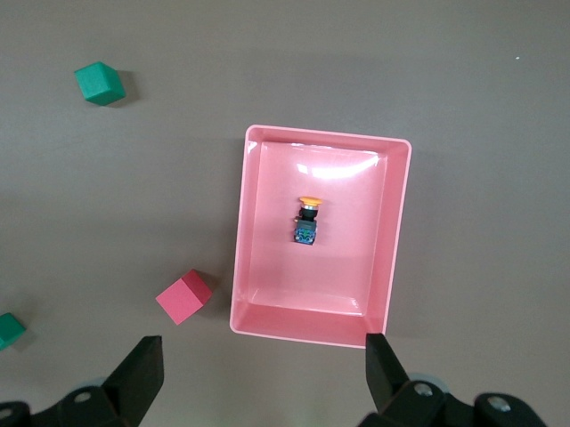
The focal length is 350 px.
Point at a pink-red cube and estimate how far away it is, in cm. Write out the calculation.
Pixel: (184, 297)
Edge pixels: (166, 311), (203, 282)
Size in pixels = sqrt((203 - 166)**2 + (311 - 282)**2) = 47 px
Real size ~ 7.9 cm
Depth = focal length * real size / size in pixels = 350 * 7.9 / 47 = 58.8 cm
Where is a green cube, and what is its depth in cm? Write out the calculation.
Pixel: (101, 88)
Edge pixels: (82, 91), (119, 76)
Size in pixels = sqrt((119 - 82)**2 + (91 - 76)**2) = 40 px
Real size ~ 6.5 cm
Depth = focal length * real size / size in pixels = 350 * 6.5 / 40 = 56.9 cm
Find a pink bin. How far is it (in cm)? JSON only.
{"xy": [321, 293], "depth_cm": 62.6}
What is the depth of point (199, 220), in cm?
62.3
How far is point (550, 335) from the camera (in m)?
0.610
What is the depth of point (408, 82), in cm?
57.2
